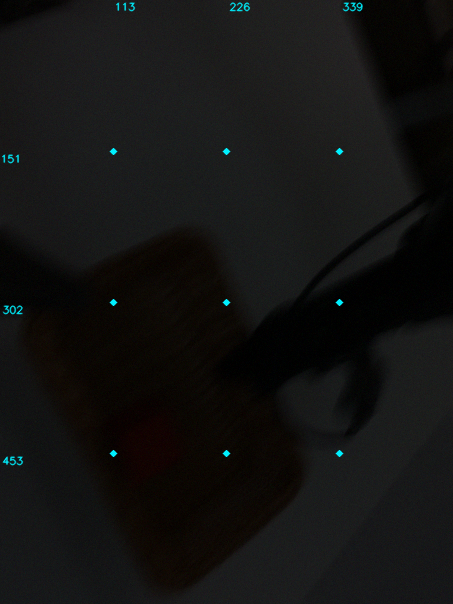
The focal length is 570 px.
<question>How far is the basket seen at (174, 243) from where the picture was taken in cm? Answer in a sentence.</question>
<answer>The camera's distance to the basket seen at (174, 243) comes out to 50.9cm.</answer>
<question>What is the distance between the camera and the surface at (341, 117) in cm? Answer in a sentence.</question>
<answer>The depth at the surface at (341, 117) is 73.3cm.</answer>
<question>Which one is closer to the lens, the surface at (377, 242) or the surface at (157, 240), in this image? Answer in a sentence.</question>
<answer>Of the surface at (377, 242) and the surface at (157, 240), the lower depth value goes to the surface at (157, 240).</answer>
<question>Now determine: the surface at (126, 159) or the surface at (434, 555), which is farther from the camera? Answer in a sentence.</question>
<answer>Comparing the surface at (434, 555) and the surface at (126, 159), the more distant object is the surface at (434, 555).</answer>
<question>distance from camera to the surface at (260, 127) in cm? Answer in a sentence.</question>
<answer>The depth at the surface at (260, 127) is 65.8cm.</answer>
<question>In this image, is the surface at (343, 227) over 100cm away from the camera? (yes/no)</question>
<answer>no</answer>
